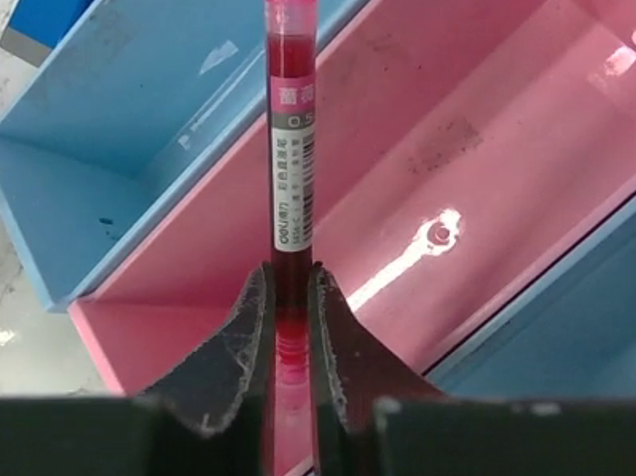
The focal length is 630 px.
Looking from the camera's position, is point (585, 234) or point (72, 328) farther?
point (72, 328)

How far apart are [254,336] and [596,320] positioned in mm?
121

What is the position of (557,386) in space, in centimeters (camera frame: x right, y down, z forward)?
(7.0, 4.3, 18.6)

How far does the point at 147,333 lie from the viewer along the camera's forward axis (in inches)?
7.25

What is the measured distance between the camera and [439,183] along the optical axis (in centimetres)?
20.6

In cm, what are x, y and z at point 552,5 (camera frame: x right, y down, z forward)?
(7.4, -7.4, 19.5)

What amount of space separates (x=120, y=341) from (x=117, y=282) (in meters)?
0.02

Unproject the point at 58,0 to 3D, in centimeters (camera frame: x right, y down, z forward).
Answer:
(-11.6, -10.6, 26.7)

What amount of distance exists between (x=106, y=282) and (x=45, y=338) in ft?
0.42

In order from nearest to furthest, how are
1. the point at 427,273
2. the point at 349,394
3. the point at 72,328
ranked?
the point at 349,394
the point at 427,273
the point at 72,328

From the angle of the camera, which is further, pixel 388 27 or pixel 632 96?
pixel 632 96

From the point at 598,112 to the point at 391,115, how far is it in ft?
0.20

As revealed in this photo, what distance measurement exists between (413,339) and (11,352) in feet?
0.63

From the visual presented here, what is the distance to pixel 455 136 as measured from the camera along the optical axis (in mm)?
205

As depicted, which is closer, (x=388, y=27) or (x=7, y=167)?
(x=388, y=27)

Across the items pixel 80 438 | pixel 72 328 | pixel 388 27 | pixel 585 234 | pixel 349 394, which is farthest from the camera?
pixel 72 328

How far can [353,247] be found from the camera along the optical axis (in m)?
0.22

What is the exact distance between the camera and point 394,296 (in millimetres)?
208

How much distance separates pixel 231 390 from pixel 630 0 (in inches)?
5.72

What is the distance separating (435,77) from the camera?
193mm

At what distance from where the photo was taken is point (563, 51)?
0.19 metres

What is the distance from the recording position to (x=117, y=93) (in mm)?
220

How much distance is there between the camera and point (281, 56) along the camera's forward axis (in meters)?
0.09
